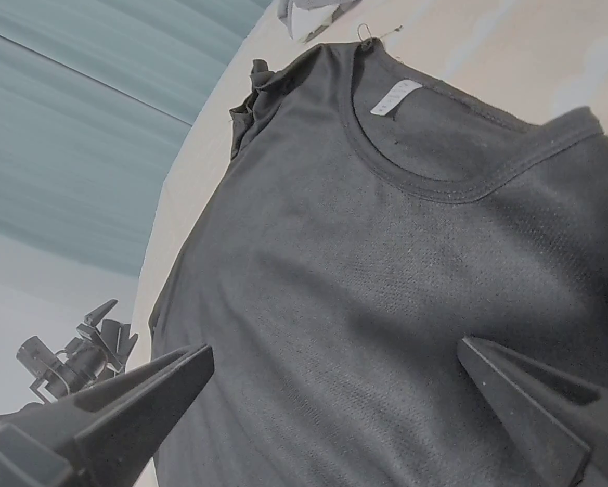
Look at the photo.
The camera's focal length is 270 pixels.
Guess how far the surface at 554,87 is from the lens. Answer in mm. 77 mm
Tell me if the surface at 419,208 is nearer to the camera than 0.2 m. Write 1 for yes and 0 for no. 1
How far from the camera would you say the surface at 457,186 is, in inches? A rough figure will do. 4 in
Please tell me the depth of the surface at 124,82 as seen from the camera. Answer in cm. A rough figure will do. 117 cm
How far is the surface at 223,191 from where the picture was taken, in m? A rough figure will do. 0.36 m
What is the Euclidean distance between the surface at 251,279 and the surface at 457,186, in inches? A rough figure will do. 7 in
